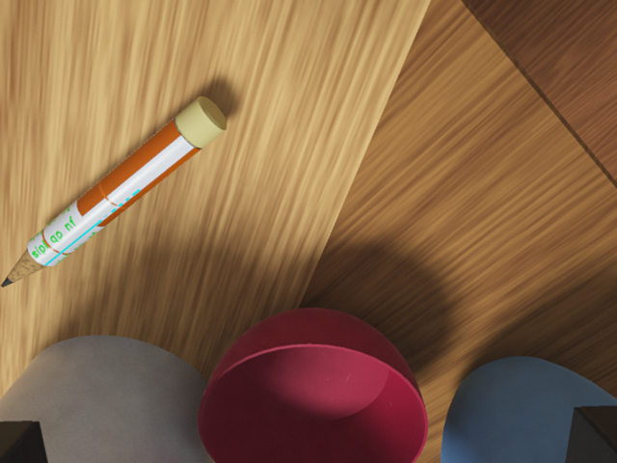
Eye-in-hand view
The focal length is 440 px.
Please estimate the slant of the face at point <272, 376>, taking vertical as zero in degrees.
90
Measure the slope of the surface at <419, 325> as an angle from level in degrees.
0
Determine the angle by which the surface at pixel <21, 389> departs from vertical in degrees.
0
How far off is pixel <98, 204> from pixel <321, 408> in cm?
15.6
